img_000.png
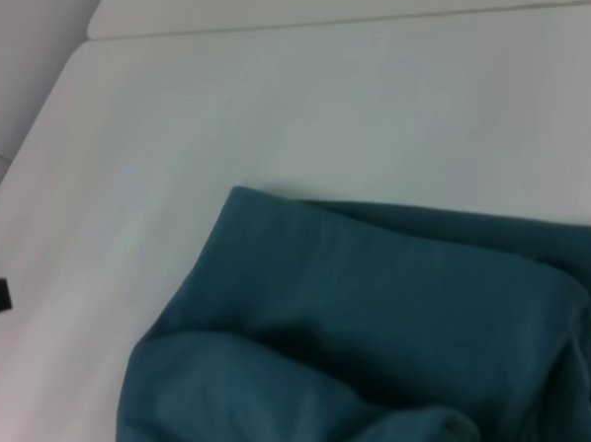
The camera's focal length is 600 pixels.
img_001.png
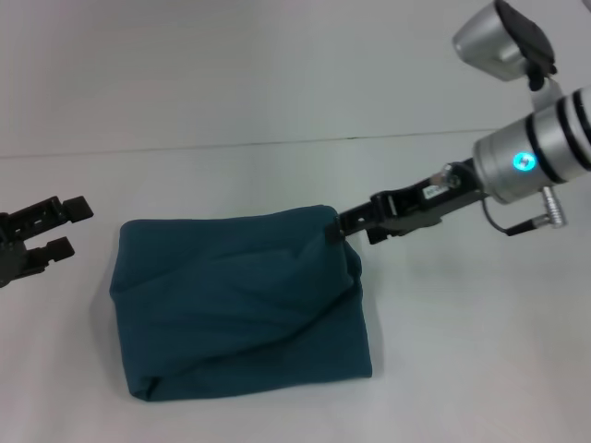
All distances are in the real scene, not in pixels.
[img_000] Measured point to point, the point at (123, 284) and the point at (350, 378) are 24 centimeters apart.
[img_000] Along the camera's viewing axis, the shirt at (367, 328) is 34 centimeters out.
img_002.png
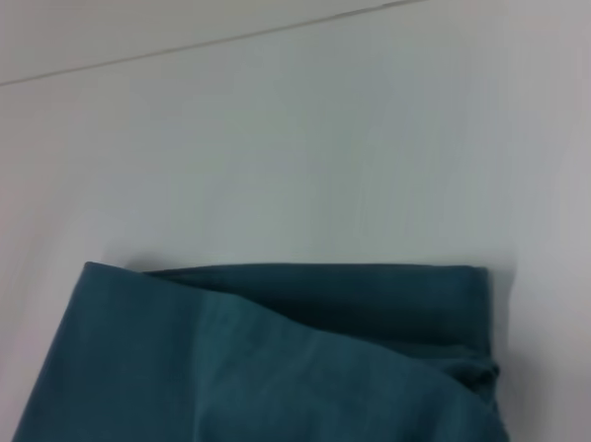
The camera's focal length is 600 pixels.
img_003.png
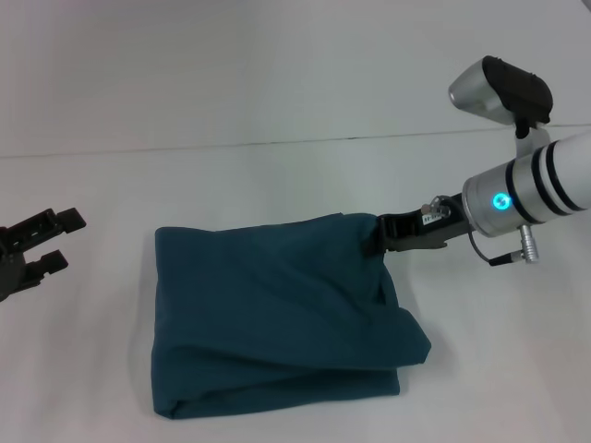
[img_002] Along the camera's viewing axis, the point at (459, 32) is 31 centimeters out.
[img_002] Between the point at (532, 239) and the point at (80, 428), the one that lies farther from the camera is the point at (80, 428).
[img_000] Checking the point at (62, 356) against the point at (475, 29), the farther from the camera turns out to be the point at (62, 356).
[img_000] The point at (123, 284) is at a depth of 50 centimeters.
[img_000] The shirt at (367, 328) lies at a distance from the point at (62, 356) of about 29 centimeters.
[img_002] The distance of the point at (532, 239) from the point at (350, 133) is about 11 centimeters.
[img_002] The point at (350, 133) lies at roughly 32 centimeters from the camera.
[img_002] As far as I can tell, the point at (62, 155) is 46 centimeters from the camera.
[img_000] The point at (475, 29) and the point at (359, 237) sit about 16 centimeters from each other.
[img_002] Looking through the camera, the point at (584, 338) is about 22 centimeters away.
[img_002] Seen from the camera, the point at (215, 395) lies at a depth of 27 centimeters.
